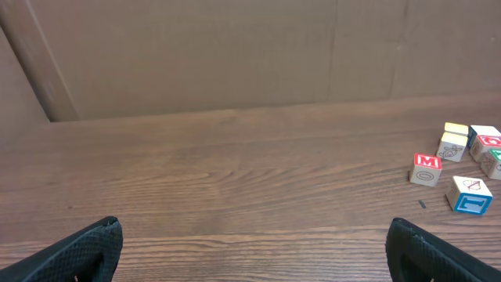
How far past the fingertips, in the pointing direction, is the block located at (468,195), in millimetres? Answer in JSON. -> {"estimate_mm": 160}
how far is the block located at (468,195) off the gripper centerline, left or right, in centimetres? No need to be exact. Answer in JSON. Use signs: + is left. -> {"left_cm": -25}
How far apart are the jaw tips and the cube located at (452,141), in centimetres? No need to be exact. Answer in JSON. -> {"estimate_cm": 41}
